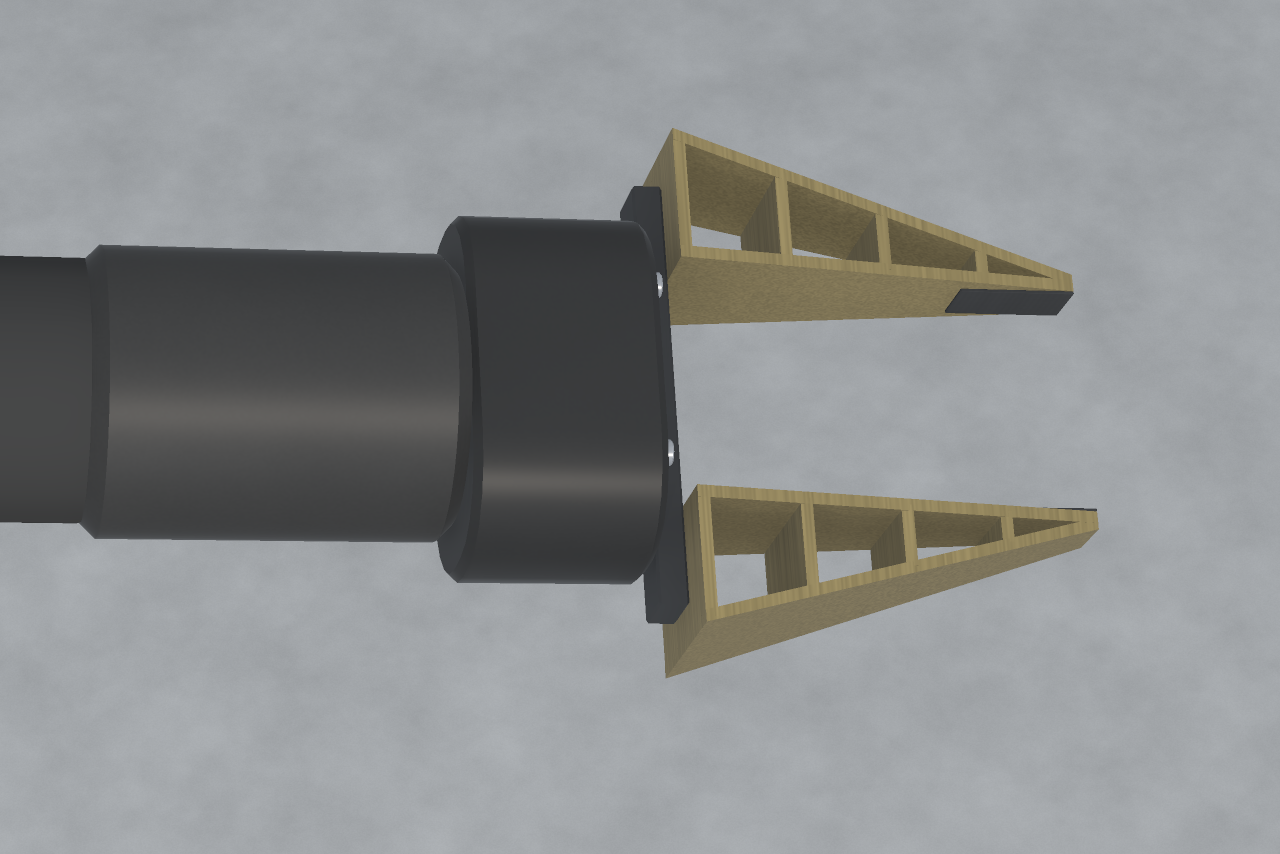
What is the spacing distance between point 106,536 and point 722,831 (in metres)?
1.364

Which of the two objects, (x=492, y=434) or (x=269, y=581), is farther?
(x=269, y=581)

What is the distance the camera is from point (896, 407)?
2.283 metres

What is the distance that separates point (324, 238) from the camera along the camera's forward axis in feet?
7.753

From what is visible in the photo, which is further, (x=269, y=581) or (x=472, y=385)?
(x=269, y=581)

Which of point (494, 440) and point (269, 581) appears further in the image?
point (269, 581)

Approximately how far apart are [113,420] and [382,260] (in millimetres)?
62

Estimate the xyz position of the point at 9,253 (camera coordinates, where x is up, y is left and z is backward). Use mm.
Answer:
(102, 369, -2352)

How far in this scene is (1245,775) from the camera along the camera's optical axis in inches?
83.40

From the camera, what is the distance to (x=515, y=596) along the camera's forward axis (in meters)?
2.191

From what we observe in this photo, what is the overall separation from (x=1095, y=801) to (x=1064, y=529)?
1.349 meters

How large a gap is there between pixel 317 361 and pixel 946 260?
0.453 feet

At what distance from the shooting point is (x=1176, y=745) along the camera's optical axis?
2131 millimetres

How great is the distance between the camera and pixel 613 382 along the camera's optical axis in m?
0.751

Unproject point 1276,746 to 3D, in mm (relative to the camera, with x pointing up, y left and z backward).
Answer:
(-169, -337, -2131)

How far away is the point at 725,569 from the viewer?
2205mm

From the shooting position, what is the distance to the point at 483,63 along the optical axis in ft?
8.070

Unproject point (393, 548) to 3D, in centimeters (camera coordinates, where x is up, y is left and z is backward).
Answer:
(-6.7, 13.6, -221.2)

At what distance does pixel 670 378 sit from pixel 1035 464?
1499 millimetres

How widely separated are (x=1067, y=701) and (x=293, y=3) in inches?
27.34

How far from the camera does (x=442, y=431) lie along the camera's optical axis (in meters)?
0.741
